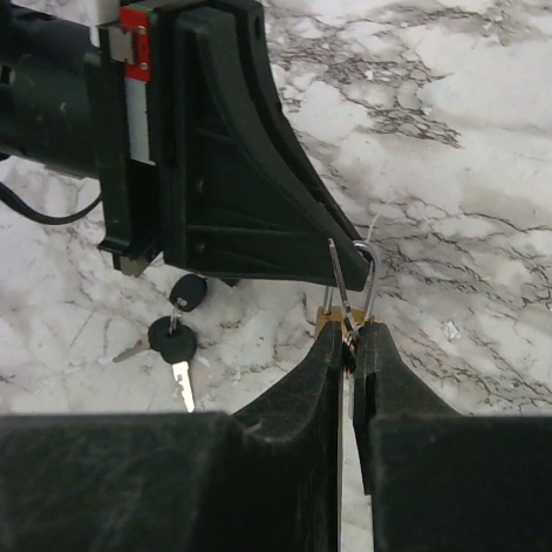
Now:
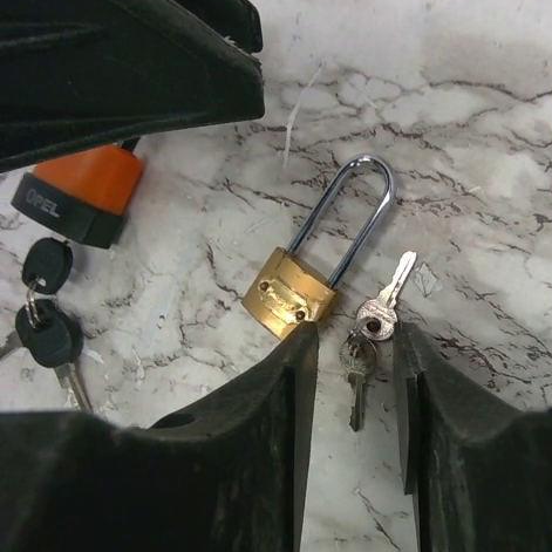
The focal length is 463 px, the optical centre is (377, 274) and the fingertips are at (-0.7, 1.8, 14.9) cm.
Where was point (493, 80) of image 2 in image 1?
[503, 216]
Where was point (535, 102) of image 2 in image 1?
[526, 232]
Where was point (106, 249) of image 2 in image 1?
[231, 287]
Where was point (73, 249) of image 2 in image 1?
[208, 283]
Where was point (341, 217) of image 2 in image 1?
[399, 285]
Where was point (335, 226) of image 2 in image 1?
[394, 291]
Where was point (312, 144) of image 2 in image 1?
[385, 239]
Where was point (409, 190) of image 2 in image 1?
[445, 274]
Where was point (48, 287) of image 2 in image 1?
[188, 306]
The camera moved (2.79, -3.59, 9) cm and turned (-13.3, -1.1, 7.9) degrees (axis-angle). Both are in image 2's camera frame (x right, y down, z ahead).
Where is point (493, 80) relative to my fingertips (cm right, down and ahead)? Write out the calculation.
Match in image 1: (503, 216)
Lens distortion: small
With the camera's turn undone = (503, 216) rotated by (13.3, 1.1, -7.9) degrees = (503, 82)
Disparity in x = 503 - 493 = 10 px
Pixels from centre = 503 - 377 = 126 px
Depth = (focal length * move right - pixels from centre * move ahead) / disparity = (463 * 2.79 - 126 * 9) / 10 = (1291.77 - 1134) / 10 = 157.77 / 10 = 15.8 cm
Right of the camera = (x - centre x) * depth / focal length = (493 - 377) * 15.8 / 463 = 4.0 cm
Down from the camera = (y - centre y) * depth / focal length = (80 - 274) * 15.8 / 463 = -6.6 cm
Offset = (right, down, depth) - fingertips = (4.0, -6.6, 15.8) - (-0.7, 1.8, 14.9) = (4.7, -8.4, 0.9) cm
Would closing now pinch that exact spot? no
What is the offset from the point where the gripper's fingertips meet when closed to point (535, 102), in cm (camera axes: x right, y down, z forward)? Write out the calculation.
Match in image 1: (526, 232)
Lens distortion: small
With the camera's turn undone = (526, 232) rotated by (13.3, 1.1, -7.9) degrees = (529, 96)
Disparity in x = 529 - 535 = -6 px, too small to triangulate
Estimated depth ~ 15.4 cm
Right of the camera = (x - centre x) * depth / focal length = (535 - 377) * 15.4 / 463 = 5.3 cm
Down from the camera = (y - centre y) * depth / focal length = (102 - 274) * 15.4 / 463 = -5.7 cm
Offset = (right, down, depth) - fingertips = (5.3, -5.7, 15.4) - (-0.7, 1.8, 14.9) = (6.0, -7.5, 0.5) cm
Would closing now pinch that exact spot? no
